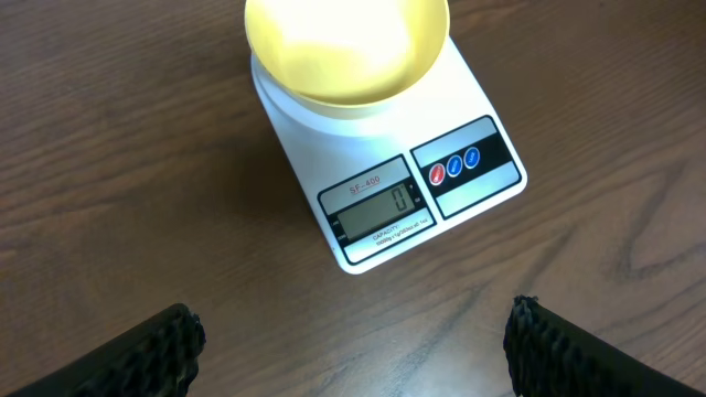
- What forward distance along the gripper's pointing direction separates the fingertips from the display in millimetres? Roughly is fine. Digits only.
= 152
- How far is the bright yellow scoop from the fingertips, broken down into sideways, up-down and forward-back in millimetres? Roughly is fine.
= left by 6, up by 56, forward by 200
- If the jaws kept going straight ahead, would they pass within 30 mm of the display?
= No
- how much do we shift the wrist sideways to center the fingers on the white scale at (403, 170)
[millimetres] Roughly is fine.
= right by 34
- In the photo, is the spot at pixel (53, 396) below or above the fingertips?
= Below
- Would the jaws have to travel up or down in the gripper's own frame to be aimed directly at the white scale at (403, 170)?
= down
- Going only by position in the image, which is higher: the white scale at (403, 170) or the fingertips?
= The white scale at (403, 170)
